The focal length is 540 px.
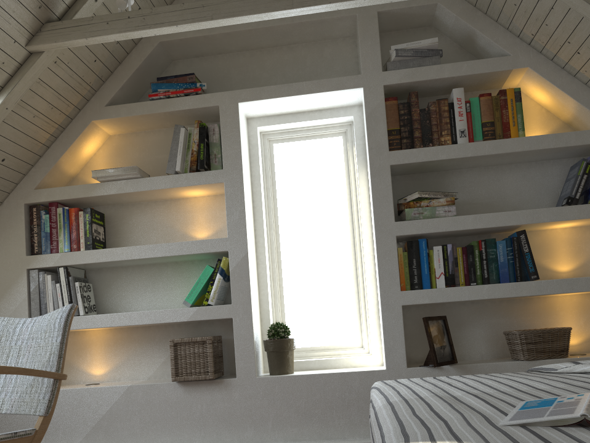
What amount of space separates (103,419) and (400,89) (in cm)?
214

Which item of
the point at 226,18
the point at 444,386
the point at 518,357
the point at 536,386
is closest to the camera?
the point at 536,386

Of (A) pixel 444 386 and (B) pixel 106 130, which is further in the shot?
(B) pixel 106 130

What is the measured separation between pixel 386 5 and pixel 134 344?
208 centimetres

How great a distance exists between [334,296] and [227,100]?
1.12 m

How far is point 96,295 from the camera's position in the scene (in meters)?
2.84

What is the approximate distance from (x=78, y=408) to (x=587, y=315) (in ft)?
8.14

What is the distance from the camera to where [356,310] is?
9.08 ft

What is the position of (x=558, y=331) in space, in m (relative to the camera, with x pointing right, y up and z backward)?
(1.16, -0.48, -2.34)

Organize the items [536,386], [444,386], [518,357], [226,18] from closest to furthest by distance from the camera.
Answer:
[536,386], [444,386], [226,18], [518,357]

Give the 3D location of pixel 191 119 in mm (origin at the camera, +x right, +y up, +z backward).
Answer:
(-530, 519, -2871)

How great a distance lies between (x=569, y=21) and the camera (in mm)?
2306

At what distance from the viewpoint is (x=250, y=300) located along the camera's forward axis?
253 centimetres

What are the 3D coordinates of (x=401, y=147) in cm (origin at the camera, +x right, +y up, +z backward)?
(50, 34, -262)

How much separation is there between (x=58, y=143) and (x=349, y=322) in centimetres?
174

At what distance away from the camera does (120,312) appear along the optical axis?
9.20 ft

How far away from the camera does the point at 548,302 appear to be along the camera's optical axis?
2.57 m

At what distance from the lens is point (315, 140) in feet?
9.91

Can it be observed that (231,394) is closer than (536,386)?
No

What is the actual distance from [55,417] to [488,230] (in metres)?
2.26

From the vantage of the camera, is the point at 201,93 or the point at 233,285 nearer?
the point at 233,285

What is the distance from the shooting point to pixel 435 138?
2.62m

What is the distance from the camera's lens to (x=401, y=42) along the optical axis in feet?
9.49
